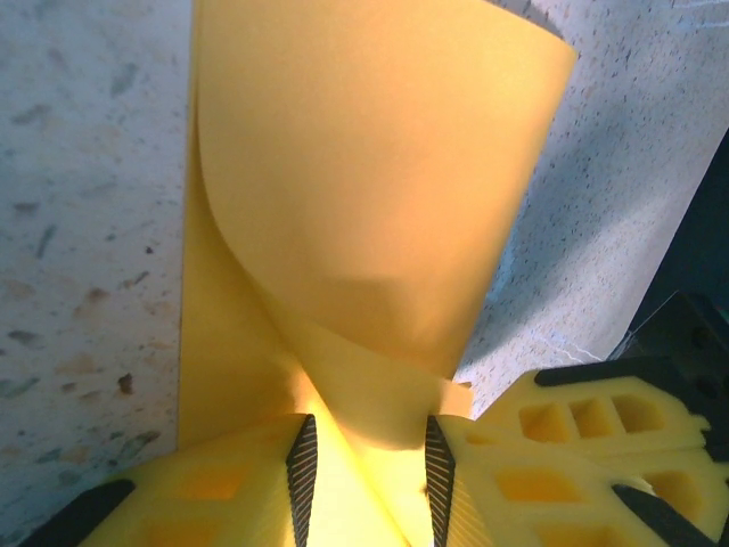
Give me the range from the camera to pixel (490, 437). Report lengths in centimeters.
7.6 cm
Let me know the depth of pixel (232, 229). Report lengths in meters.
0.061 m
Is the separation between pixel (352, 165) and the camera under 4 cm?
No
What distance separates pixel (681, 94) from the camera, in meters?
0.228 m
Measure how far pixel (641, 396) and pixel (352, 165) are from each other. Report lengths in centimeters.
9.8 cm
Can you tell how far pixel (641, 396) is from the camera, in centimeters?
11.3 cm
